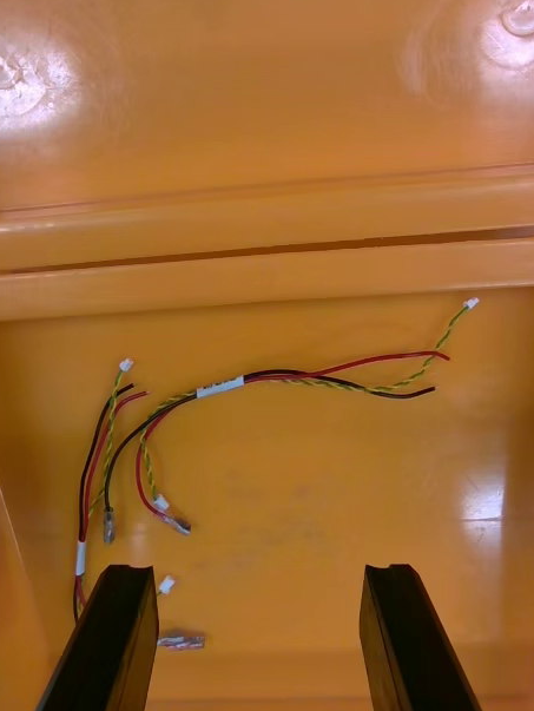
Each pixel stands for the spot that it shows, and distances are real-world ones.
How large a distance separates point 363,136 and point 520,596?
0.263m

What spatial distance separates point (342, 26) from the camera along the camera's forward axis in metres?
0.178

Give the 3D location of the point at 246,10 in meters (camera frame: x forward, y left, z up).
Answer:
(0.177, 0.008, 0.133)

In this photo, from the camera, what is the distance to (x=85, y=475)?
24.2 cm

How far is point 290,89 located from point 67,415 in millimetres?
182

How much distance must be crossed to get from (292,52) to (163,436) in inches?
7.12

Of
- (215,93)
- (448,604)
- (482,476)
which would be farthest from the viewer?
(448,604)

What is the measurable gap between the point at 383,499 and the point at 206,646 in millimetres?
145

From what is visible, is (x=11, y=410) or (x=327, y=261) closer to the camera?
(x=327, y=261)

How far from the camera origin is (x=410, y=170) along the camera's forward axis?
0.641 feet

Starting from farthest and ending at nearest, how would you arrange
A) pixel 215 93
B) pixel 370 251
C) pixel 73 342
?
1. pixel 73 342
2. pixel 215 93
3. pixel 370 251

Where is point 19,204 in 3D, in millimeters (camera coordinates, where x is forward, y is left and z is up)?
(201, 109, 66)

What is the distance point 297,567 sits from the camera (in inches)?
10.28

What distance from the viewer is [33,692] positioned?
0.907 ft

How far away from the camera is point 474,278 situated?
0.478 ft

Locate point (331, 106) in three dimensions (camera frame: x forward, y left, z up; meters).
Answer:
(0.188, -0.026, 0.101)

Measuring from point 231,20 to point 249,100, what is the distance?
29mm

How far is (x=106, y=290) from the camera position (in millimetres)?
147

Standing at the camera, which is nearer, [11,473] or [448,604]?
[11,473]

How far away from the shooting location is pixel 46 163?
7.70 inches

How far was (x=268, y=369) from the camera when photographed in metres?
0.223

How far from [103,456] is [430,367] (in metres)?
0.170

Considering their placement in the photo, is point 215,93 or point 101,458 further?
point 101,458
